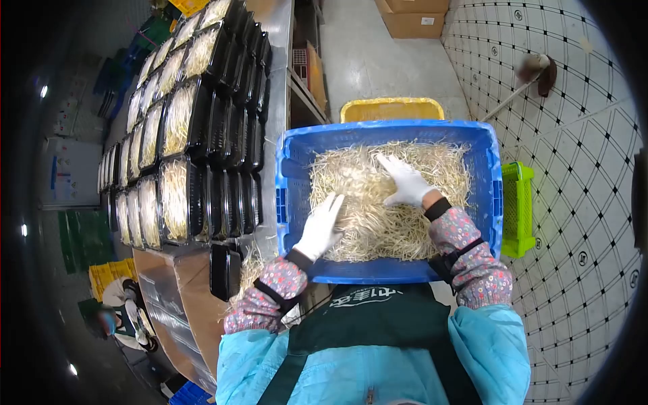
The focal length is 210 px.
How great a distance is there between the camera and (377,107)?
0.819m

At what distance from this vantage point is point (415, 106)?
73.7cm

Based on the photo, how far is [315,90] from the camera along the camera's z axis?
1.016m

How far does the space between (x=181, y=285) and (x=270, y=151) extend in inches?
20.14

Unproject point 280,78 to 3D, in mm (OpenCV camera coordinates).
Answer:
(-174, -413, 601)

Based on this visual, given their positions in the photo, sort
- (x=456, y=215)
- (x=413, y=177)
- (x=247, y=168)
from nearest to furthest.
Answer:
(x=456, y=215) → (x=413, y=177) → (x=247, y=168)

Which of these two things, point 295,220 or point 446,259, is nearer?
point 446,259

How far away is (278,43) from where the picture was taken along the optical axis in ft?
1.995

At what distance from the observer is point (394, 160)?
19.88 inches

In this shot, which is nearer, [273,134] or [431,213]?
[431,213]

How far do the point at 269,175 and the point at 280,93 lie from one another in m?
0.276

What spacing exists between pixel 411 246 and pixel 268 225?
17.02 inches

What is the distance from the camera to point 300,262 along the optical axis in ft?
1.420

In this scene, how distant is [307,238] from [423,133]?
0.404 metres

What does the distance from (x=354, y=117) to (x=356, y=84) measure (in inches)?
26.41

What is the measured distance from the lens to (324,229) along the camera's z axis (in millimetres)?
488

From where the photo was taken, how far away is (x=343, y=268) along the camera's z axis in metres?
0.565

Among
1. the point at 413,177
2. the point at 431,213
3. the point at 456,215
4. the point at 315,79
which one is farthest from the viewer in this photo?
the point at 315,79

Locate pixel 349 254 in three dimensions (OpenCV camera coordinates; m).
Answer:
(0.052, 0.162, 0.604)

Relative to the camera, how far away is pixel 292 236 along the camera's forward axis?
1.767 feet

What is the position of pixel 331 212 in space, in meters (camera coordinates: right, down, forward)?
(-0.001, 0.031, 0.505)

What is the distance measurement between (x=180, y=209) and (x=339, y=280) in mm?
398
